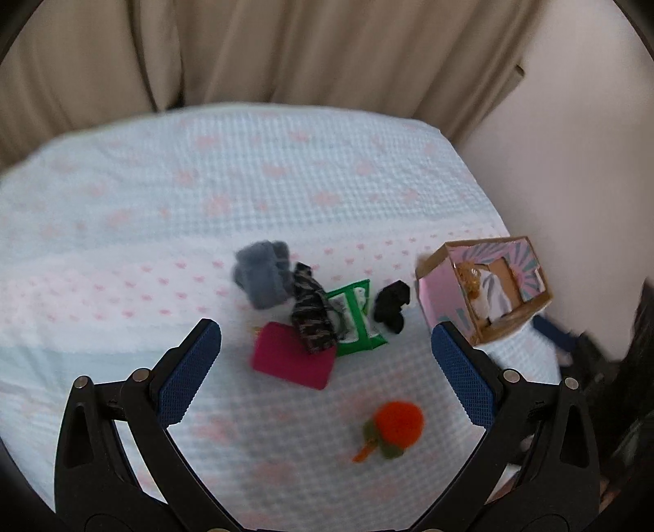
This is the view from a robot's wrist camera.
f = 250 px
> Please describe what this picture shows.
A black two-fingered gripper with blue pads is held over a patterned bed cover with a green packet, a dark pink flat item, some bundled fabric, an orange fluffy toy and an open box on it.
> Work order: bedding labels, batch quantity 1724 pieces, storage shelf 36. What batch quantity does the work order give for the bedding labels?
The batch quantity is 1724 pieces.
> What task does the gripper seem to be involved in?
It seems to be picking up or tidying small items scattered on a bed, perhaps into the open box.
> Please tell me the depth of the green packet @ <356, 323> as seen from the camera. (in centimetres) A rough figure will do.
about 33cm
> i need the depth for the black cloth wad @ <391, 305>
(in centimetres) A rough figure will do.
about 39cm
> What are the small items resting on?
A pale blue and white patterned bed cover
